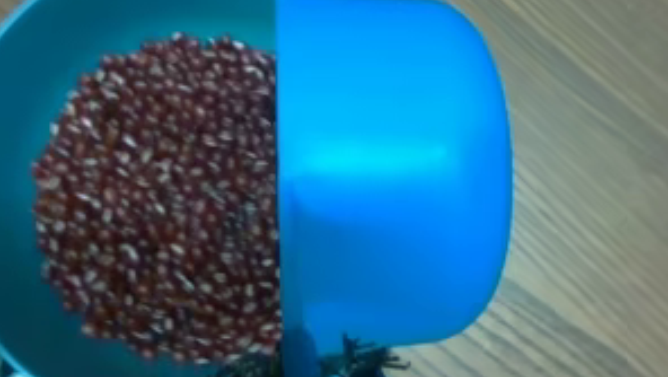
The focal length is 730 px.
Which is at less depth: point (556, 132) or point (276, 258)?
point (276, 258)
Depth check: which is nearer the camera, point (560, 267) or point (73, 375)?
point (73, 375)
How far is point (181, 93) from me, looking through this camera?
about 11.6 in
